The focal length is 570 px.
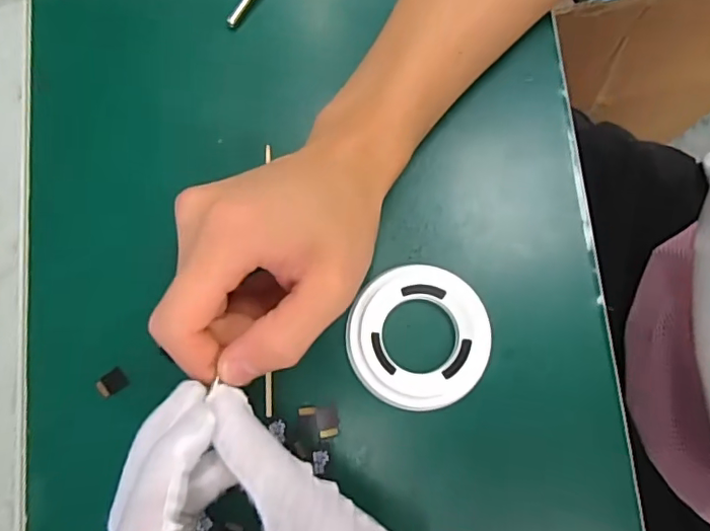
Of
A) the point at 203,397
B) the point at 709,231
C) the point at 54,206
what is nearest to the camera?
the point at 203,397

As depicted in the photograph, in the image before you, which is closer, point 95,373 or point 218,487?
point 218,487

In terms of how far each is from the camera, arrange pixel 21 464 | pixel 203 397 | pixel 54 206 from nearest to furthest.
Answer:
pixel 203 397, pixel 21 464, pixel 54 206

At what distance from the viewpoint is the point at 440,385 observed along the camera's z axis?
0.28m

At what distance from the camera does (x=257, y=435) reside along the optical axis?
21.8 cm

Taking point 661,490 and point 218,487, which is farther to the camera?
point 661,490

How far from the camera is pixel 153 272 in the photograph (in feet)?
1.04

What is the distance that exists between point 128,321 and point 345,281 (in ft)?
0.46

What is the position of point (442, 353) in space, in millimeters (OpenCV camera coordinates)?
(46, 46, 294)

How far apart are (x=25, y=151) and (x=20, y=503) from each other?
0.18m

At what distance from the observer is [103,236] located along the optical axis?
31.5 centimetres

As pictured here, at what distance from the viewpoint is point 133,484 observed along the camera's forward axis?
0.616ft

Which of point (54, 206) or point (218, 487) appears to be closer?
point (218, 487)

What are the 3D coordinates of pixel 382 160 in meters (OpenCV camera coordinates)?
(0.013, -0.049, 0.266)

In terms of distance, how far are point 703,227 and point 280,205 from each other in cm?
30.5

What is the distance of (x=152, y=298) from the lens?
0.31 metres

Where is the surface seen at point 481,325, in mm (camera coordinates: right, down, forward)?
(64, 31, 288)

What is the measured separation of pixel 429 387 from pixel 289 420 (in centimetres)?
7.2

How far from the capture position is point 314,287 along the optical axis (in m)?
0.22

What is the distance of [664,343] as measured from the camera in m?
0.44

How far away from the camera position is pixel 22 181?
0.30 m

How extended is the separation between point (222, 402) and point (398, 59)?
176 mm

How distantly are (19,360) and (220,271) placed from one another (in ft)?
0.47
